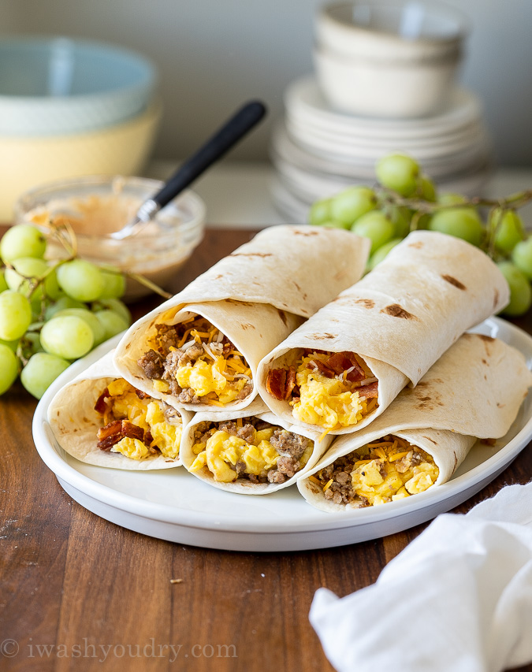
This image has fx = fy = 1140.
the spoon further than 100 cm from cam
no
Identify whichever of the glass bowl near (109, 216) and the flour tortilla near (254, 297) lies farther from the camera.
the glass bowl
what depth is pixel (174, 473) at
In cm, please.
63.1 cm
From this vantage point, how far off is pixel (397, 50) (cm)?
90.1 cm
